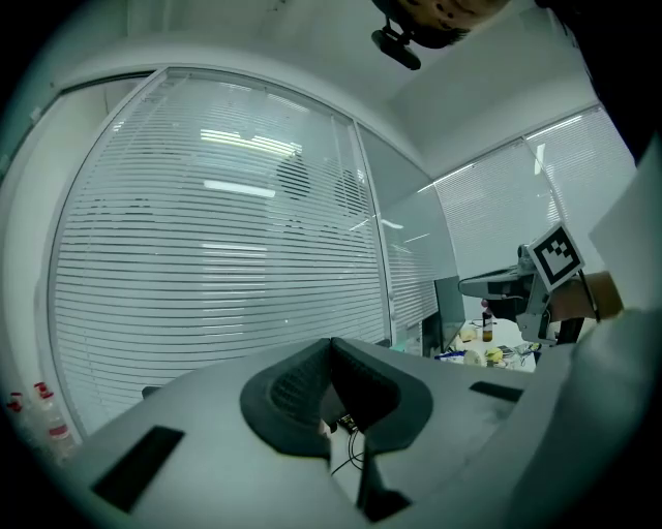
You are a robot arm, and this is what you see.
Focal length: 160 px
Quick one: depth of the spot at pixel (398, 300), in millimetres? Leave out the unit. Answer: 794
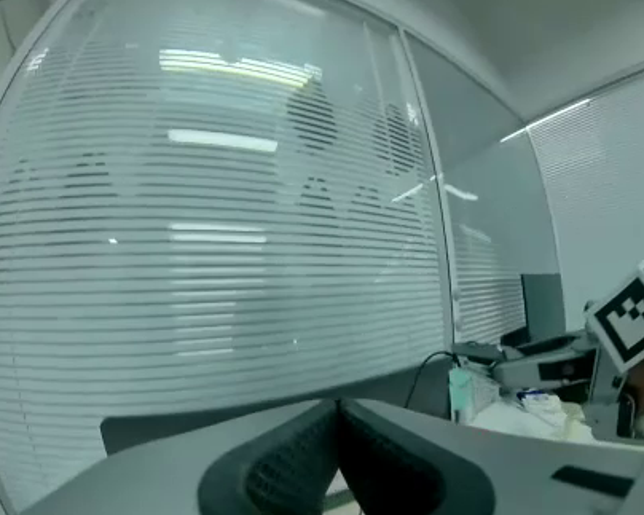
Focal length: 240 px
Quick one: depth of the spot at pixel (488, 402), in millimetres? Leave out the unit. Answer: 682
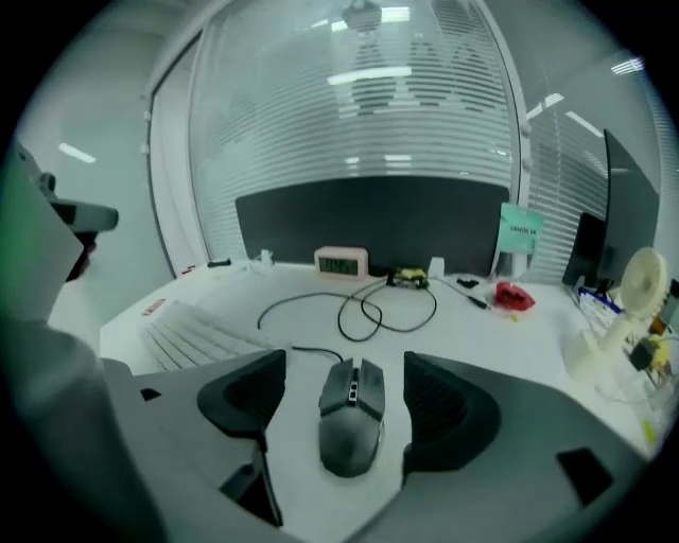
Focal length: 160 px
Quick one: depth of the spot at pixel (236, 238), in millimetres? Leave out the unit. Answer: 642
